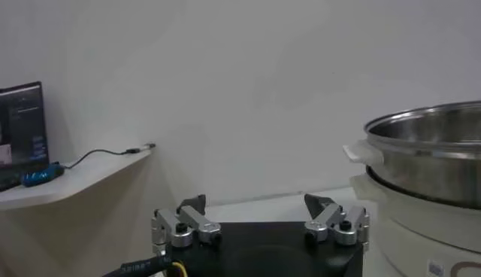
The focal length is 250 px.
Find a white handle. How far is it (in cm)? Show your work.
Location: (361, 152)
Endpoints: (342, 147), (382, 156)
Apparent size = sqrt((382 - 342)**2 + (156 - 147)**2) = 41 px
Real size ~ 6.2 cm
Depth = focal length * real size / apparent size = 250 * 6.2 / 41 = 37.8 cm
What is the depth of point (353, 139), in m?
0.68
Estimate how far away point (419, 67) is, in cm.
63.1
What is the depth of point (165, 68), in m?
0.68
